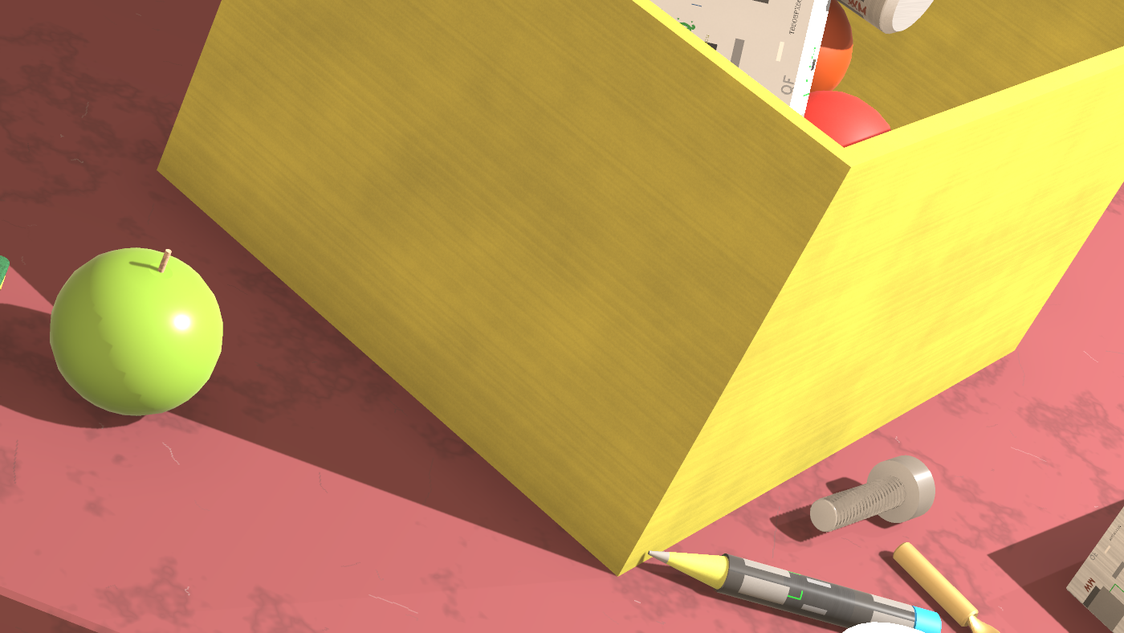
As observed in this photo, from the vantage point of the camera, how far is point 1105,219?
152.3 cm

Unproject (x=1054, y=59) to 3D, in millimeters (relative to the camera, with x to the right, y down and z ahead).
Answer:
(263, -137, 1262)

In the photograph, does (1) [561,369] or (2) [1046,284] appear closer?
(1) [561,369]

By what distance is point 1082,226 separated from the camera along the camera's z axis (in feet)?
4.133

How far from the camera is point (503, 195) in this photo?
1001 mm

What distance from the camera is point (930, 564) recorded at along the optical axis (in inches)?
43.30

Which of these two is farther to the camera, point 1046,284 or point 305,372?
point 1046,284

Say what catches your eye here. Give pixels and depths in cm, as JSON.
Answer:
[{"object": "bolt", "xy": [881, 496], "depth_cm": 110.8}]

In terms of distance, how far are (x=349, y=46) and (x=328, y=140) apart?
0.046m

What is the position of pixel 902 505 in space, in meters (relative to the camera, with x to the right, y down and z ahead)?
(0.162, 0.090, 1.125)

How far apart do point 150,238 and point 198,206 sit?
4.3cm

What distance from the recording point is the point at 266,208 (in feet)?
3.553

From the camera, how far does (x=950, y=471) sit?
1.195 metres

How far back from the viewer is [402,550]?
38.13 inches

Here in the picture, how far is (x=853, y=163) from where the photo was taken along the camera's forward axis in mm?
904

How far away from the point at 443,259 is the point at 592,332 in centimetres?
8.1

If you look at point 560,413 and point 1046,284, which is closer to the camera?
point 560,413

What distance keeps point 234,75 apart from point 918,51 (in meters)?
0.419
